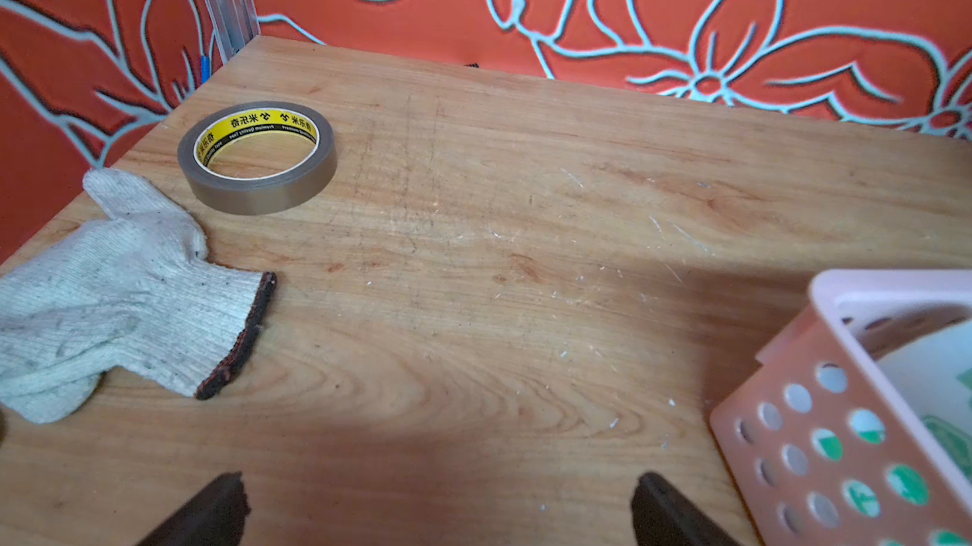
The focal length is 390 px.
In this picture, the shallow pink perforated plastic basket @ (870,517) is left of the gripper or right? Right.
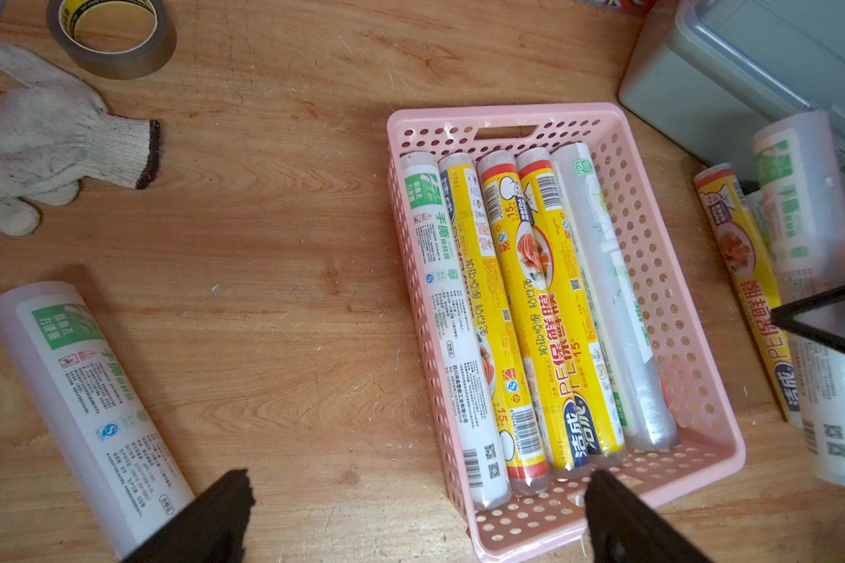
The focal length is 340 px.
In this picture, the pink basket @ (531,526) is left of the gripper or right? Right.
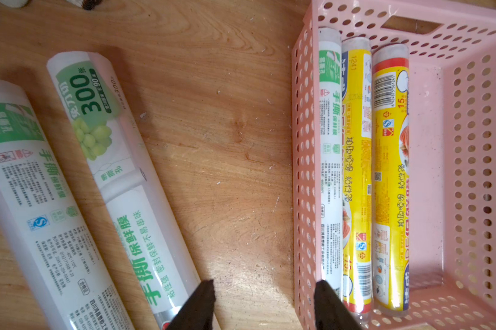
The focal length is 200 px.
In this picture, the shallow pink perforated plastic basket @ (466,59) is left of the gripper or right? Right.
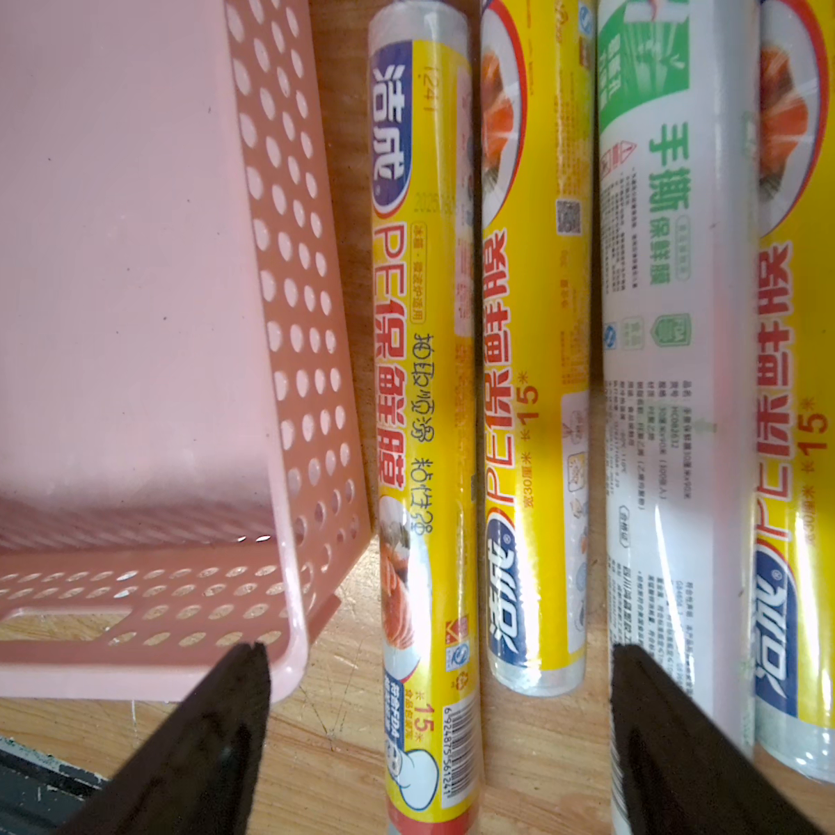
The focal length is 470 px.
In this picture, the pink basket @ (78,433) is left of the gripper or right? Left.
